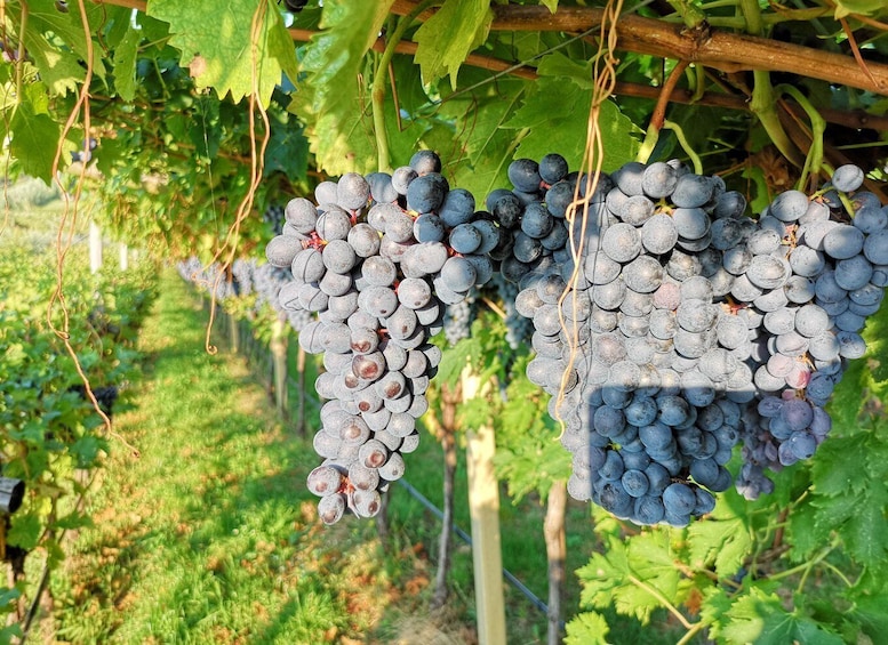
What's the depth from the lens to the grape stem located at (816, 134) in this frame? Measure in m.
0.461 m
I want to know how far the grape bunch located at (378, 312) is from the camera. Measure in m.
0.430 m
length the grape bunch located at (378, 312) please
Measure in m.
0.205 m
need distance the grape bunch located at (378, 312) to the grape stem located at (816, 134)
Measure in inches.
10.6 in
